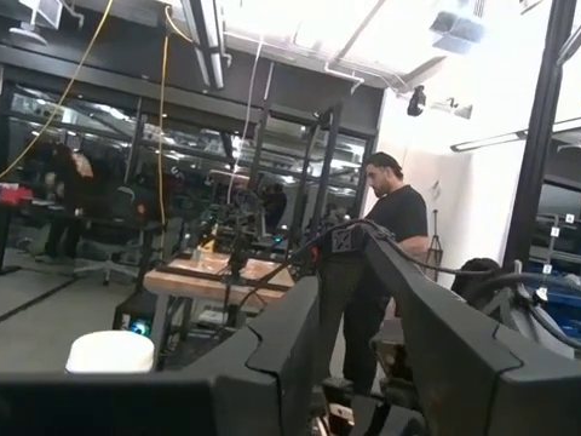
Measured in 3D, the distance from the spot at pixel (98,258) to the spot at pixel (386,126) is 3.8 metres.
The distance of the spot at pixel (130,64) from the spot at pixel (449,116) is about 3.9 metres.
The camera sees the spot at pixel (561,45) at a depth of 0.7 metres.
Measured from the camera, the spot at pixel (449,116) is 4.9 metres away.
